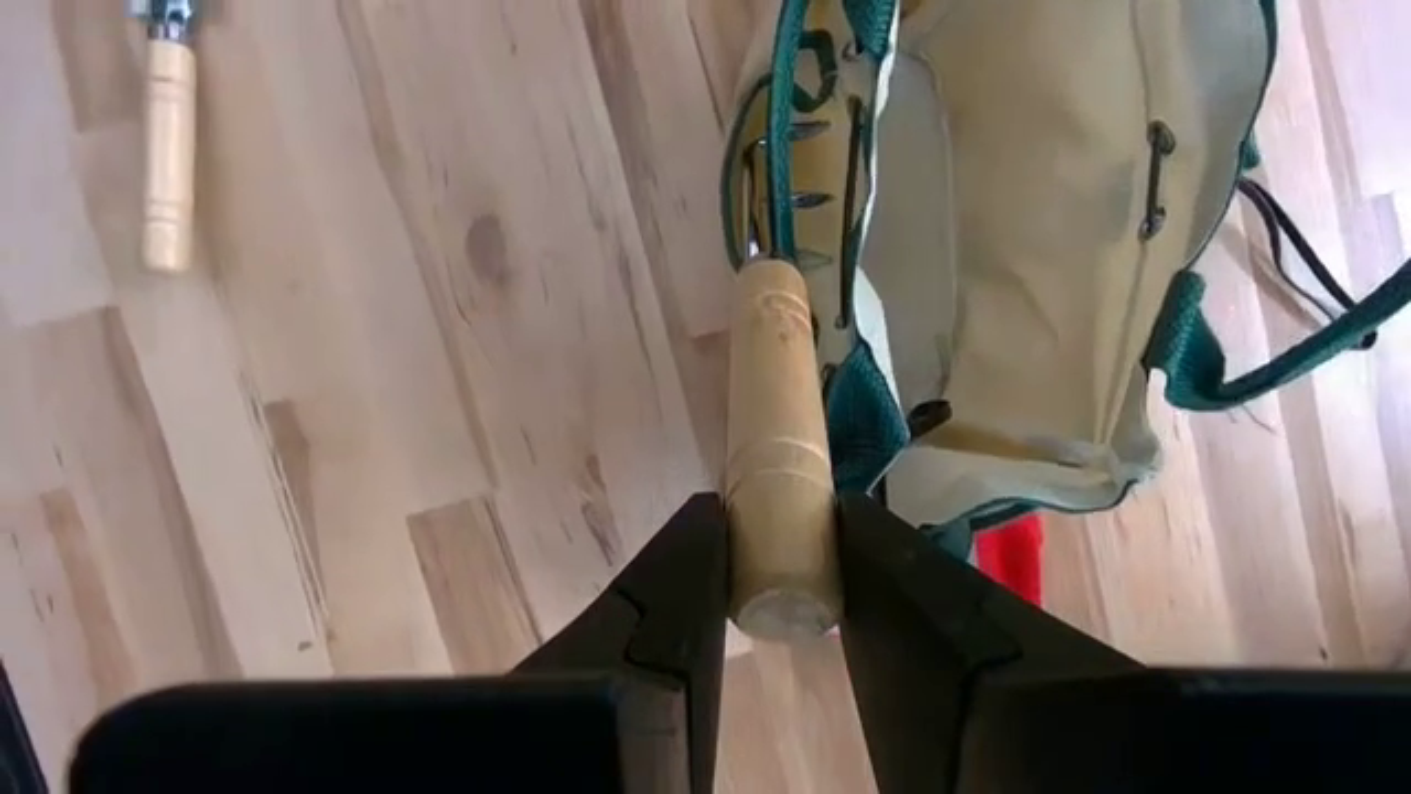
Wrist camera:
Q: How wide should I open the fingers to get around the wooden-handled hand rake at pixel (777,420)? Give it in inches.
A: around 0.6 in
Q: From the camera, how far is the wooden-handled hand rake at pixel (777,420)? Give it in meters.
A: around 0.112 m
